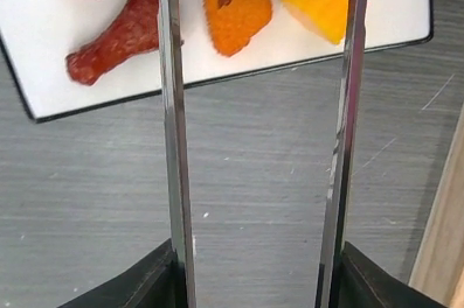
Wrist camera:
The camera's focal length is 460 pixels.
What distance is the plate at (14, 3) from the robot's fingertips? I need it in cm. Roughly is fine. The gap is 16 cm.
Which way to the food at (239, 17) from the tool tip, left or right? I'd say left.
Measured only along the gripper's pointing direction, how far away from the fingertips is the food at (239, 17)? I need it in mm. Roughly 122 mm ahead of the tips.
